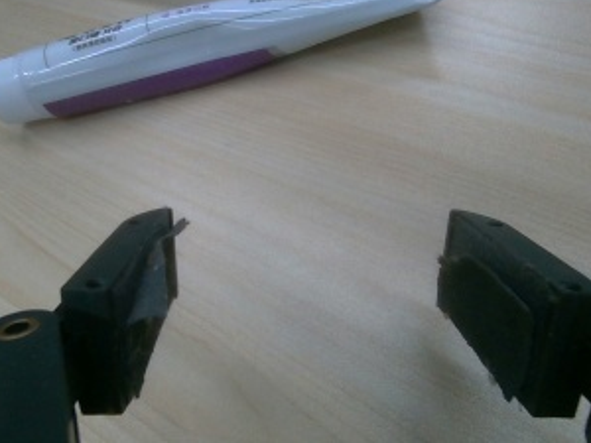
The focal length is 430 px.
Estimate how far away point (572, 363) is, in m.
0.07
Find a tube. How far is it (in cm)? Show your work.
Location: (217, 46)
Edges: (210, 3), (228, 77)
Apparent size = √((228 − 210)² + (77 − 3)²) = 76 px
True size ≈ 3.0 cm
Depth = focal length × true size ÷ apparent size = 430 × 3.0 ÷ 76 = 17.0 cm
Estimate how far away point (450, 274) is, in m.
0.09
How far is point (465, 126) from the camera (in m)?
0.15
